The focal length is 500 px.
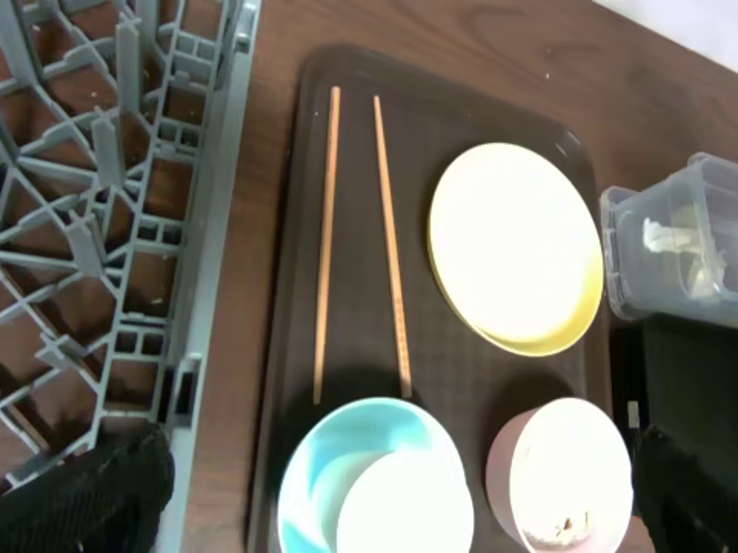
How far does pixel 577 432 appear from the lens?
1.306 ft

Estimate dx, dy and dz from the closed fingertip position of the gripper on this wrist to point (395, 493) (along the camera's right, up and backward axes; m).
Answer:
(0.005, -0.041, -0.076)

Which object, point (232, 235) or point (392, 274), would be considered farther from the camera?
point (392, 274)

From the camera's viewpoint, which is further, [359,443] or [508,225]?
[508,225]

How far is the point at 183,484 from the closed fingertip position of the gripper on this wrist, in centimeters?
16.4

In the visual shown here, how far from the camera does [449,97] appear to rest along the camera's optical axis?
441 millimetres

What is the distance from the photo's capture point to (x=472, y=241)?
41.6cm

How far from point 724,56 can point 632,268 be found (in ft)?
1.37

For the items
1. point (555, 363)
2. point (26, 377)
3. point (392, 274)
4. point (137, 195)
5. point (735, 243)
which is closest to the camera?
point (26, 377)

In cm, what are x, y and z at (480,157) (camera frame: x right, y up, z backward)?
(9.7, 10.4, -42.9)

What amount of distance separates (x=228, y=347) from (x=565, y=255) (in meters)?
0.31

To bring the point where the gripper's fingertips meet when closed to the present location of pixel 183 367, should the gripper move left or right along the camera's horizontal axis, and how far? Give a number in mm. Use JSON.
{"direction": "left", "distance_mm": 88}

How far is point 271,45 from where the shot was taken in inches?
15.23

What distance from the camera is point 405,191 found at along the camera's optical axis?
401 mm

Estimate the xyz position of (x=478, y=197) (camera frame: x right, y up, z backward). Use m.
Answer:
(0.096, 0.069, -0.428)

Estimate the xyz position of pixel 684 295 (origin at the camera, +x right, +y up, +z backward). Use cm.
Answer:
(27.9, -1.7, -42.2)

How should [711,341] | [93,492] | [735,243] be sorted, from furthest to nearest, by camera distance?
1. [735,243]
2. [711,341]
3. [93,492]

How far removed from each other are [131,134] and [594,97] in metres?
0.46

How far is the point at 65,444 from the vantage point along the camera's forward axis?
27.8cm

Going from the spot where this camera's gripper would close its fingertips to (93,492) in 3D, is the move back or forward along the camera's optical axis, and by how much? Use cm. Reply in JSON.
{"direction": "back", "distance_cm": 1.8}

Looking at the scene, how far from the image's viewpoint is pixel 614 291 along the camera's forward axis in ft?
1.55

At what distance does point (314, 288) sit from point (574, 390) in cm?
24.8

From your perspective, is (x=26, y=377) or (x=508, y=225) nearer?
(x=26, y=377)

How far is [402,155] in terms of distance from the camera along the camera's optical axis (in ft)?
1.34

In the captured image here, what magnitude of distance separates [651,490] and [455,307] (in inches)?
11.86

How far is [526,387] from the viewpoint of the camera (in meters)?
0.41

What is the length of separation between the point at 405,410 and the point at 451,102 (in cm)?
27.7
